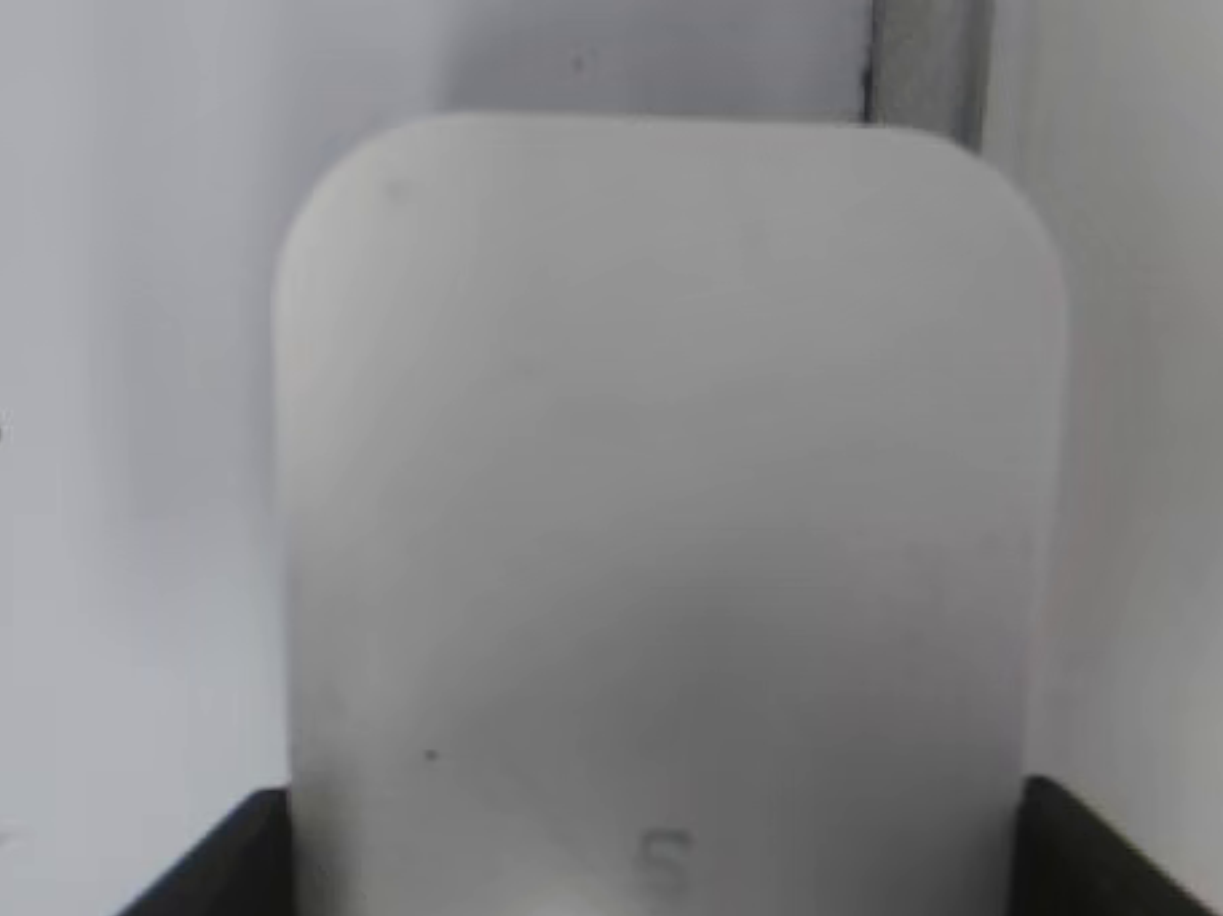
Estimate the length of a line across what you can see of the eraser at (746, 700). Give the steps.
Actual span ≈ 5.9 cm
Endpoints: (290, 700), (1026, 700)
Span in pixels = 1026 − 290 = 736 px
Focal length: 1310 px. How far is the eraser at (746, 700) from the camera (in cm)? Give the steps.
Distance = focal length × actual span ÷ span in pixels = 1310 × 5.9 ÷ 736 = 10.5 cm
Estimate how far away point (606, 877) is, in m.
0.107
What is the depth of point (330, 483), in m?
0.102
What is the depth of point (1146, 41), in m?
0.161
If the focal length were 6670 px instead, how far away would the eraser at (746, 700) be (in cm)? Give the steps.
Distance = focal length × actual span ÷ span in pixels = 6670 × 5.9 ÷ 736 = 53.5 cm
